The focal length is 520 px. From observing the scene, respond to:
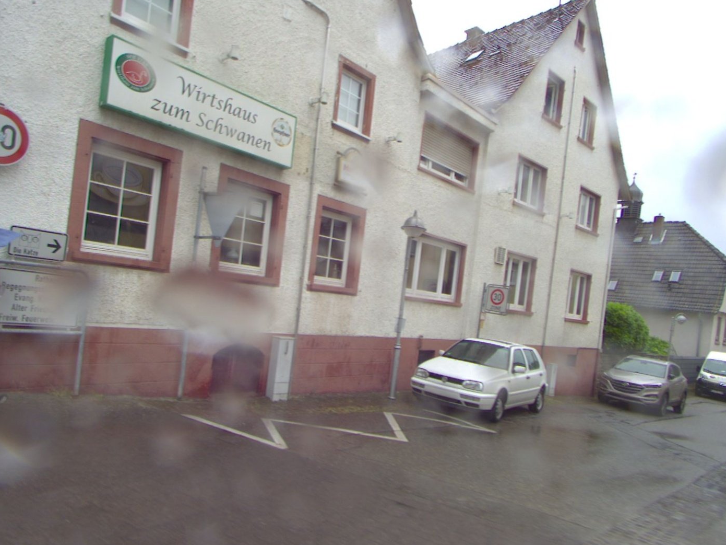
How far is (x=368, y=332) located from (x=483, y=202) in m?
5.10

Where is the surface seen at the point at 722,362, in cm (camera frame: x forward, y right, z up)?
(2868, 1902, -465)

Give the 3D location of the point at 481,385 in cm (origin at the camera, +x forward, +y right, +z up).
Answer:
(930, 211, -195)

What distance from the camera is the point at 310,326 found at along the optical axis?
9.02m

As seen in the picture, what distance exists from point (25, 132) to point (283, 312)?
441cm

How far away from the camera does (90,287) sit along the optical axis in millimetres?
5970

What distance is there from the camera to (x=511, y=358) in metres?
10.4

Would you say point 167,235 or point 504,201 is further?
point 504,201

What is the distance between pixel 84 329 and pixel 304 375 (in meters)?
3.98

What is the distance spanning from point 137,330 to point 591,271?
615 inches

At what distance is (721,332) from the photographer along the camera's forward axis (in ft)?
112

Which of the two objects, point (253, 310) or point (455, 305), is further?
point (455, 305)

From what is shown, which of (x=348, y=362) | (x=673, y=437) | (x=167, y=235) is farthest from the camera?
(x=673, y=437)

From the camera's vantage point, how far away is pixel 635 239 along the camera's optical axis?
38975mm

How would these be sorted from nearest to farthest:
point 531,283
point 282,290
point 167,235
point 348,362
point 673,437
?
point 167,235, point 282,290, point 348,362, point 673,437, point 531,283

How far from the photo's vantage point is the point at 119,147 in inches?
247

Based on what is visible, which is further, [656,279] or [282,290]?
[656,279]

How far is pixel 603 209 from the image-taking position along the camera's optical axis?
18.3 m

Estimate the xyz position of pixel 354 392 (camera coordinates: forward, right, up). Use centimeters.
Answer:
(1003, -17, -226)

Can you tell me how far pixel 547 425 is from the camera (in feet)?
33.8

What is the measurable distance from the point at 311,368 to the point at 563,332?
10.6 meters

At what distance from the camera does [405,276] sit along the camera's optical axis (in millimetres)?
11067

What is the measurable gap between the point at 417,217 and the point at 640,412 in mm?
11266
